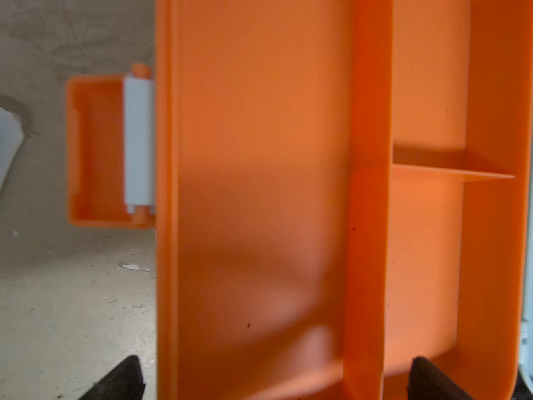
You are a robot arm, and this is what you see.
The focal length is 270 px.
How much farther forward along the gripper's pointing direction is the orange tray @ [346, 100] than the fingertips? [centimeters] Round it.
5 cm.
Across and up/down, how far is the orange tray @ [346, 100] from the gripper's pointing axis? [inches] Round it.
1 in right / 3 in up.
